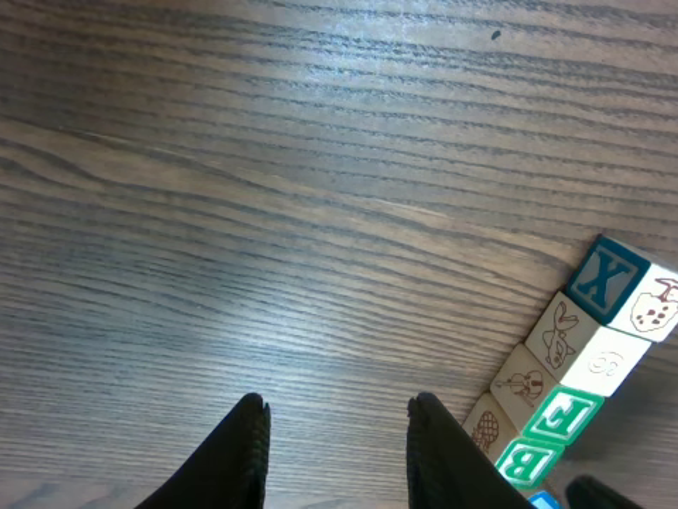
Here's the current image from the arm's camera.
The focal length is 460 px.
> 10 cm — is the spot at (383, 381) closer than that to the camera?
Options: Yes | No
No
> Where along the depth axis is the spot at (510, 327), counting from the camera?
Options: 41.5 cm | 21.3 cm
21.3 cm
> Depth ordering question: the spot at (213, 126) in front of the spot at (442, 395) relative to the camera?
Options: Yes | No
Yes
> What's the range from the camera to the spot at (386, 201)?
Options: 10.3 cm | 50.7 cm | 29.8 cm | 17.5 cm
17.5 cm
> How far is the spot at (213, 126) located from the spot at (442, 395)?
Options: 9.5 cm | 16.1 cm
16.1 cm
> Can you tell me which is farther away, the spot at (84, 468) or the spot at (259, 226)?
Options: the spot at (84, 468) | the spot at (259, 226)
the spot at (84, 468)
